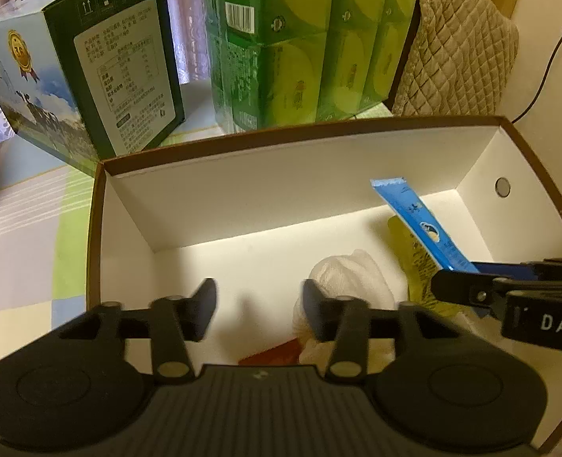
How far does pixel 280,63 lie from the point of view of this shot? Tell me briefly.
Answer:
Pixel 280,63 appears at a camera distance of 22.1 cm.
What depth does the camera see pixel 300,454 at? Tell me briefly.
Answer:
Pixel 300,454 is at a depth of 4.0 cm.
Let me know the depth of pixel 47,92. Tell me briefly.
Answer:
Pixel 47,92 lies at roughly 17.3 cm from the camera.
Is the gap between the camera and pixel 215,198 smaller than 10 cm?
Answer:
no
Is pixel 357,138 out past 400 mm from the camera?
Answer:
no
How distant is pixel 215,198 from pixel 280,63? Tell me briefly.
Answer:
Measured point to point, pixel 280,63 and pixel 215,198 are 12.9 cm apart.
